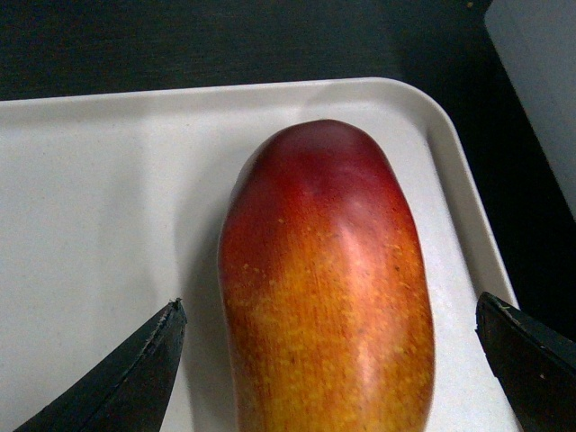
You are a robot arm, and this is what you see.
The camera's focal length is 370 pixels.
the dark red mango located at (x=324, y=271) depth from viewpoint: 8.4 centimetres
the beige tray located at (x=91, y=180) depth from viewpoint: 15.1 centimetres
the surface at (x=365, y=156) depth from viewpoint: 10.4 centimetres
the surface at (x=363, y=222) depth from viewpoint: 9.1 centimetres
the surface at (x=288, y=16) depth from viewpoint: 19.6 centimetres
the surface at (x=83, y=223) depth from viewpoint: 14.4 centimetres
